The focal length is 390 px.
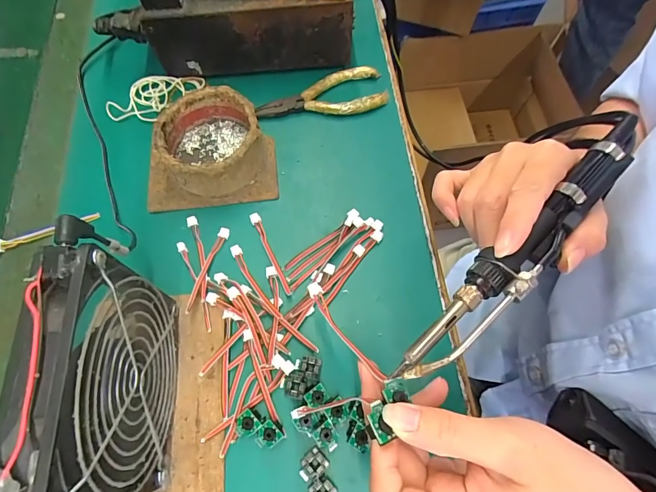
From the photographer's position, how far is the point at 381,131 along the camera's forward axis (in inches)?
14.16

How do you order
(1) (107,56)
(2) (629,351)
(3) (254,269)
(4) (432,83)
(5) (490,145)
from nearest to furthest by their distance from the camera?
(2) (629,351) → (3) (254,269) → (1) (107,56) → (5) (490,145) → (4) (432,83)

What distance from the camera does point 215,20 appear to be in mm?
320

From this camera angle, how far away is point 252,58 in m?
0.357

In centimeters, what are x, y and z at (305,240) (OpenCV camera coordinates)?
(-1.9, -0.5, 31.1)

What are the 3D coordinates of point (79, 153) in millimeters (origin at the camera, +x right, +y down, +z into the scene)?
(-224, -83, 339)

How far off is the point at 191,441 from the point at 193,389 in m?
0.033

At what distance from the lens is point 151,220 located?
315 mm

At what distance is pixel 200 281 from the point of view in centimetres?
29.0

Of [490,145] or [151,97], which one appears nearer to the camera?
[151,97]

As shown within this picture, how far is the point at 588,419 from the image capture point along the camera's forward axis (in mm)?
243

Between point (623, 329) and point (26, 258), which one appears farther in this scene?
point (26, 258)

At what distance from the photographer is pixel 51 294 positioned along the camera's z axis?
6.88 inches

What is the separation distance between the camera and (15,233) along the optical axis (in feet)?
1.027

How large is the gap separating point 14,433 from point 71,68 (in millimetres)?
368

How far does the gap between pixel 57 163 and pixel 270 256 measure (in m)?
0.218

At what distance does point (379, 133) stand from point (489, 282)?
0.656 ft

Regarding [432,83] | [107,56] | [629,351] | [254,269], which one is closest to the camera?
[629,351]

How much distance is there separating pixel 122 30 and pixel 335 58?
0.192 meters

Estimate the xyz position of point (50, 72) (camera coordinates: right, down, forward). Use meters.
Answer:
(-0.281, -0.176, 0.379)

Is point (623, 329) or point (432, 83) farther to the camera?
point (432, 83)

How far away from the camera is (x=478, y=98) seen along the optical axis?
1.088m

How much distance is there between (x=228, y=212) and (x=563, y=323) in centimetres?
27.3
